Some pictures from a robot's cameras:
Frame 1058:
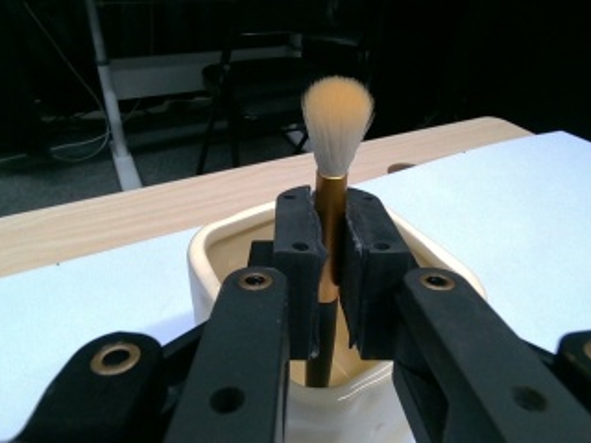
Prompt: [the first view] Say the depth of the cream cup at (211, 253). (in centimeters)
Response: The cream cup at (211, 253) sits about 14.7 centimetres away.

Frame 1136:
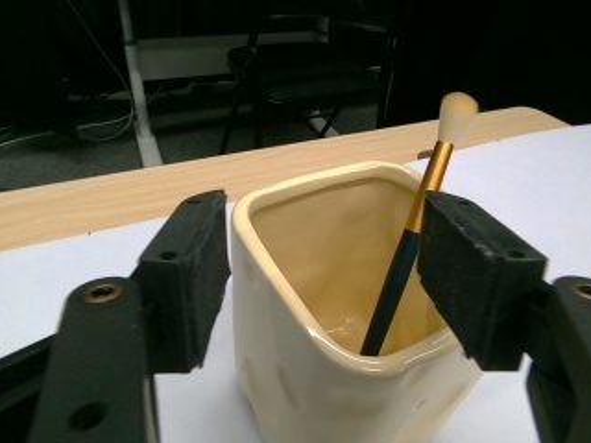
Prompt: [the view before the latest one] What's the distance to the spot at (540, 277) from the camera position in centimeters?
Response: The spot at (540, 277) sits about 29.7 centimetres away.

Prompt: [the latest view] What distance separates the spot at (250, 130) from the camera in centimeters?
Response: 167.7 centimetres, roughly.

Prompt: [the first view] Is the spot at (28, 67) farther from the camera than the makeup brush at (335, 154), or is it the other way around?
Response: Farther: the spot at (28, 67)

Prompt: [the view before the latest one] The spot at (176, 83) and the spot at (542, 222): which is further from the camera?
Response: That's the spot at (176, 83).

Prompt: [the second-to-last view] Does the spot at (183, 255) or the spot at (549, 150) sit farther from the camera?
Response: The more distant is the spot at (549, 150).

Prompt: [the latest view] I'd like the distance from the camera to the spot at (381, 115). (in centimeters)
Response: Looks like 126.1 centimetres.

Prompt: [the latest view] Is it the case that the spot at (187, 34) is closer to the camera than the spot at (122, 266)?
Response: No

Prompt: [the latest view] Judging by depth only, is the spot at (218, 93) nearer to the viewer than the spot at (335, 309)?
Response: No

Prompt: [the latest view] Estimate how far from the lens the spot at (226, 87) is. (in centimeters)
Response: Depth: 204.4 centimetres.

